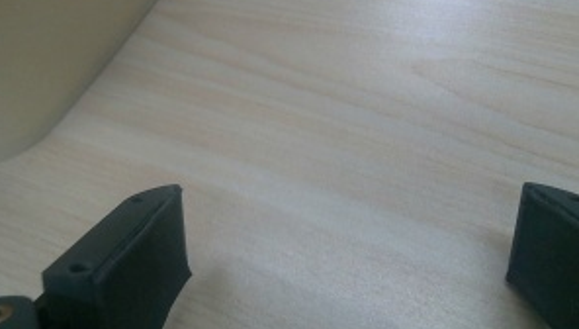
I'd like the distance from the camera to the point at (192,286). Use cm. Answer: 11.0 centimeters
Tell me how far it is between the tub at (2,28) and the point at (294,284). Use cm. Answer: 9.2 centimeters
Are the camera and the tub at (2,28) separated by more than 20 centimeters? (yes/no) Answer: No
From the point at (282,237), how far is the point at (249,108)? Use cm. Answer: 4.6 centimeters
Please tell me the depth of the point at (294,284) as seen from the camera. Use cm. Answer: 10.7 centimeters
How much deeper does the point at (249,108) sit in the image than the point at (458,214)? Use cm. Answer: 2.7 centimeters
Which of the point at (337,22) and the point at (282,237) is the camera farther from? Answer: The point at (337,22)
